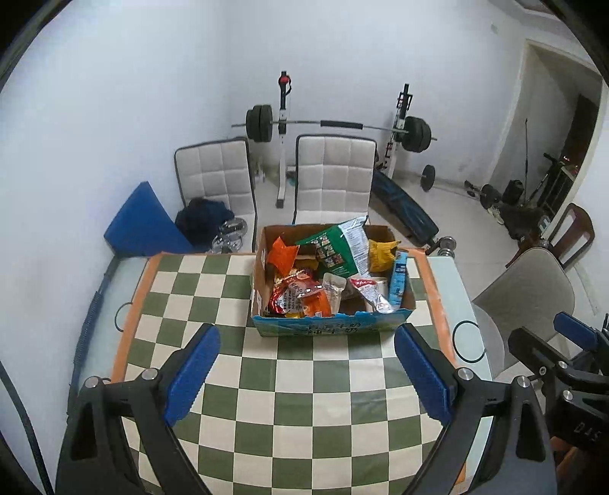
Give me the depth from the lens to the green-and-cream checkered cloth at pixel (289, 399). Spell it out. Sixteen inches.
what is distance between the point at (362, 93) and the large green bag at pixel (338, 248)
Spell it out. Seventy-two inches.
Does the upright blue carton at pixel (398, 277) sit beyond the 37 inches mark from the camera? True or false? False.
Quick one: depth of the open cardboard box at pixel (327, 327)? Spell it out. Eighteen inches.
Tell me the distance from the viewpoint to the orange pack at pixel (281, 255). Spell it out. Twenty-one inches.
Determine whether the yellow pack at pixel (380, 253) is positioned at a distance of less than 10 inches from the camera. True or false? False.
